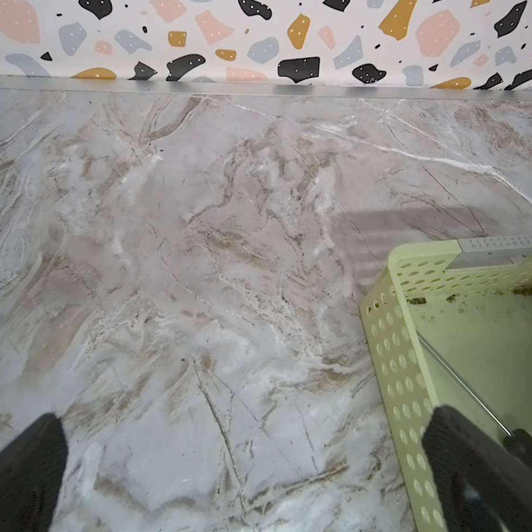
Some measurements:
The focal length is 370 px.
Operator: L/R offset to the bin at <399, 287> from the tips? Tell me briefly. It may not be in the frame, in which case answer "not visible".
Robot: Estimate: 11.2 cm to the right.
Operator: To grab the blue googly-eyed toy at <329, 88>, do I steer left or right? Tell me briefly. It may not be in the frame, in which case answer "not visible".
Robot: not visible
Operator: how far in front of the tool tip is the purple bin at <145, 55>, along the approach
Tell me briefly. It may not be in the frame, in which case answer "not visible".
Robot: not visible
